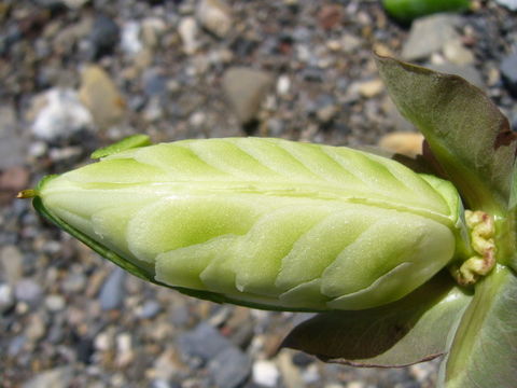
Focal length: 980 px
The leaf at (386, 329) is at a depth of 4.5 in.
The actual distance between the leaf at (386, 329) and the spot at pixel (429, 126) is close to 0.9 in.
The z-distance from the camera to the spot at pixel (429, 126) is 4.4 in.
In the real scene, the spot at pixel (115, 165) and the spot at pixel (105, 212) are separated by 0.2 in, point to point.
By my estimate, the spot at pixel (115, 165) is 4.1 in from the camera.
Seen from the camera, the spot at pixel (231, 266) lies at a depth of 4.1 in.
The spot at pixel (105, 212) appears at a camera distance of 4.0 in.
